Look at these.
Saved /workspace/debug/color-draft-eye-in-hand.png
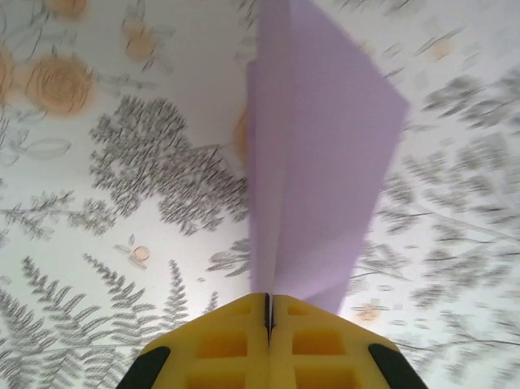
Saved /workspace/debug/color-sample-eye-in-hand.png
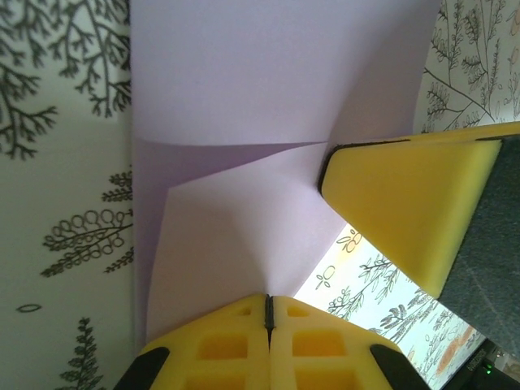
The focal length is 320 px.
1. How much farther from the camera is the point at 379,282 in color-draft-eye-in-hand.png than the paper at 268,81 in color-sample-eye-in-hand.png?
105 millimetres.
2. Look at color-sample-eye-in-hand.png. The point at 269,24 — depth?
66 millimetres.
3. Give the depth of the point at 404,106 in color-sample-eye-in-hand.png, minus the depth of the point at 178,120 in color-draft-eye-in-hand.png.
-48 millimetres.
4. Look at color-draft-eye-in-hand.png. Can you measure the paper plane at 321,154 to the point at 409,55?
69 millimetres.
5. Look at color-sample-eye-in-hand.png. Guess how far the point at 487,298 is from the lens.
65 millimetres.
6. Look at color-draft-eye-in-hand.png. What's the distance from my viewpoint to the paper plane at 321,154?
168 millimetres.
